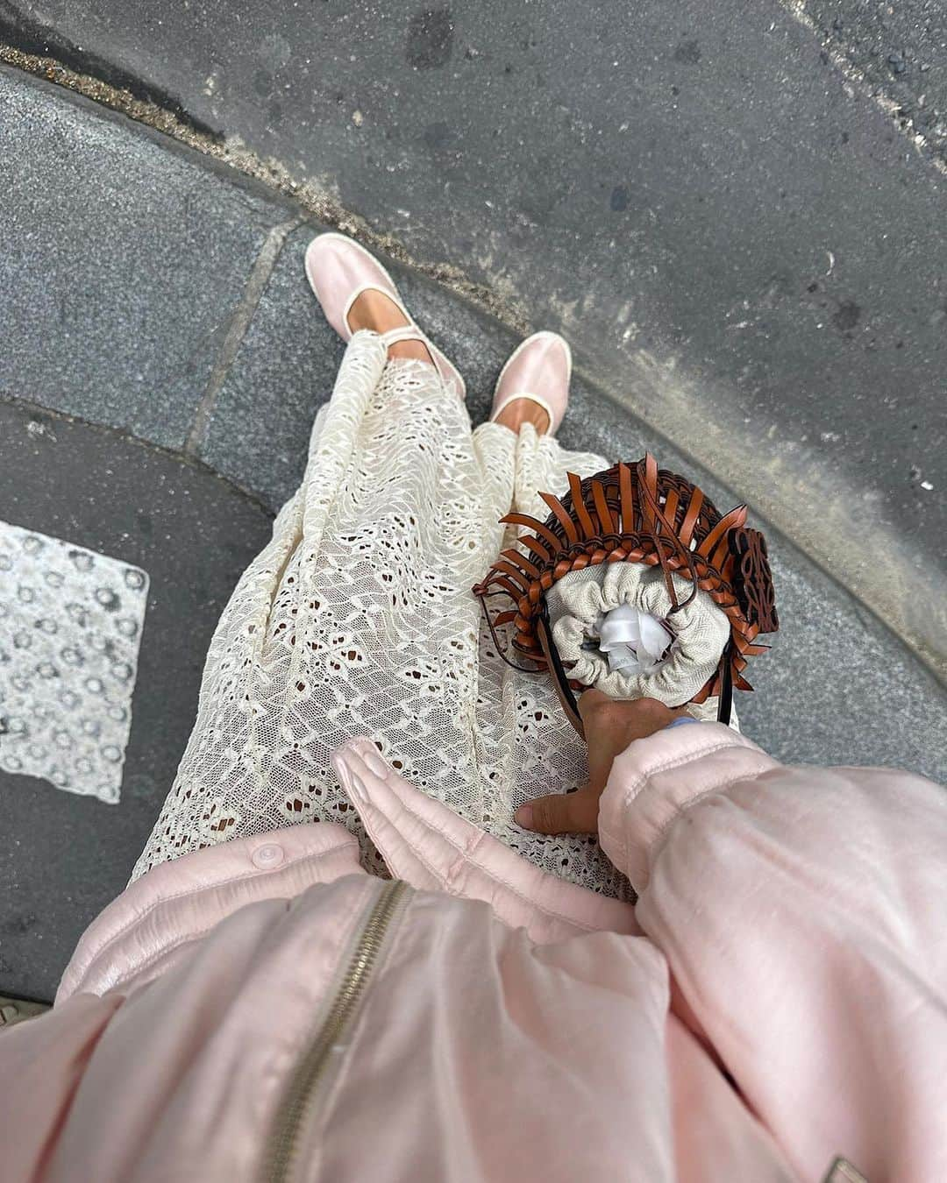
physical length of the jacket sleeve cuff at pixel x=668, y=787: 107mm
object width the woven brown leather bag at pixel x=635, y=537: 211mm
more distant: the jacket sleeve cuff at pixel x=668, y=787 or the pink ballet flat at pixel x=359, y=277: the pink ballet flat
gripper opening for the pink ballet flat at pixel x=359, y=277: 79mm
